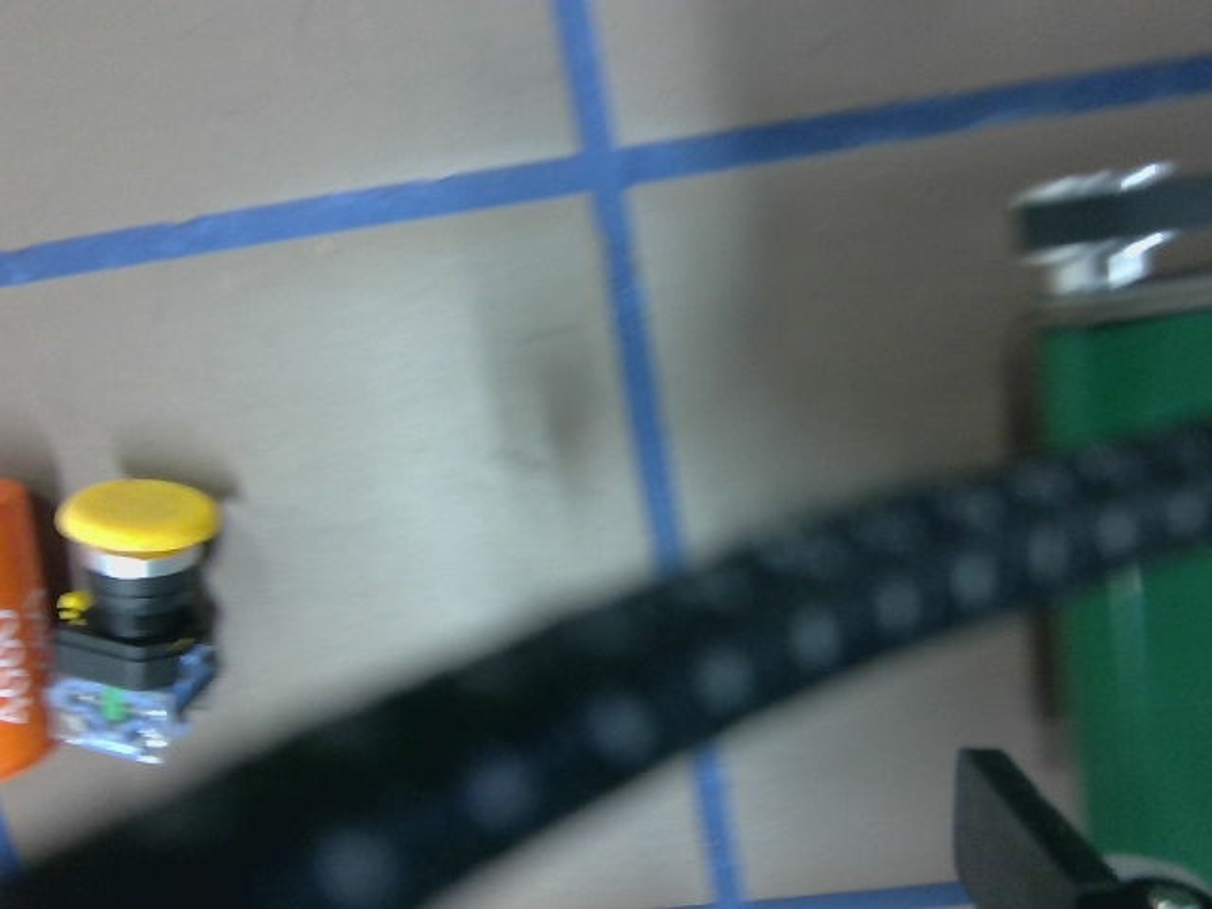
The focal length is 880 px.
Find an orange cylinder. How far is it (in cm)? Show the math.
Position in the image: (23, 588)
Edges: (26, 491), (26, 767)
Apparent size = 767 - 491 = 276 px
Actual size ≈ 8.2 cm
Depth = focal length × actual size / apparent size = 880 × 8.2 / 276 = 26.1 cm
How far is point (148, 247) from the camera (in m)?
0.245
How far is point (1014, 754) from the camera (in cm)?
26.6
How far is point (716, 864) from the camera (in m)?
0.283
